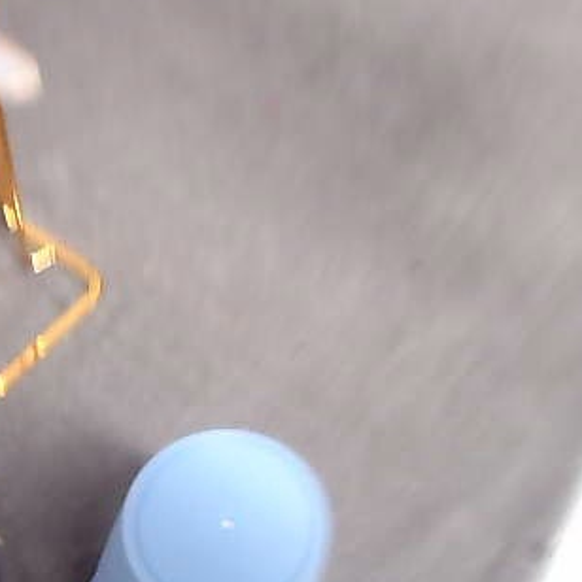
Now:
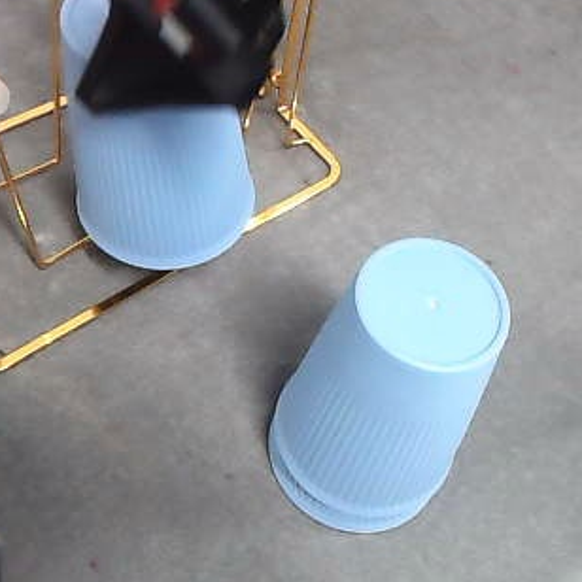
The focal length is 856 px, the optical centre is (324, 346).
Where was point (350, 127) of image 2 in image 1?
[101, 221]
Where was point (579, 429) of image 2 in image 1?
[435, 525]
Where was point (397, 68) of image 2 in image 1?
[143, 133]
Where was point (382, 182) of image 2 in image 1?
[154, 281]
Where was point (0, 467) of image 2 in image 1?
out of view
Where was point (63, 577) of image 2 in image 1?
out of view
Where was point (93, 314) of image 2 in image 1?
out of view
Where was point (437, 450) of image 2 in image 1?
out of view
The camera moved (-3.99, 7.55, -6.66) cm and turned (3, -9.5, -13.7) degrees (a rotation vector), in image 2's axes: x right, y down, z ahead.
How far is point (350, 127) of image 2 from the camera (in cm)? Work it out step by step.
Same point in image 1: (101, 221)
Lens distortion: small
Without the rotation = (101, 221) rotated by (-3, 9.5, 13.7) degrees = (277, 238)
Shift in y = 238 - 127 = 111 px
Pixels from centre = 238 - 346 = -108 px
Depth = (focal length * move down - pixels from centre * move ahead) / shift = (856 * 7.55 - (-108) * (-6.66)) / 111 = (6462.8 - 719.28) / 111 = 5743.52 / 111 = 51.7 cm
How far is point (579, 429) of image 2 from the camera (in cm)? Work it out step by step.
Same point in image 1: (435, 525)
Lens distortion: small
Without the rotation = (435, 525) rotated by (-3, 9.5, 13.7) degrees = (531, 618)
Shift in y = 618 - 429 = 189 px
Pixels from centre = 618 - 346 = 272 px
Depth = (focal length * move down - pixels from centre * move ahead) / shift = (856 * 7.55 - 272 * (-6.66)) / 189 = (6462.8 - (-1811.52)) / 189 = 8274.32 / 189 = 43.8 cm
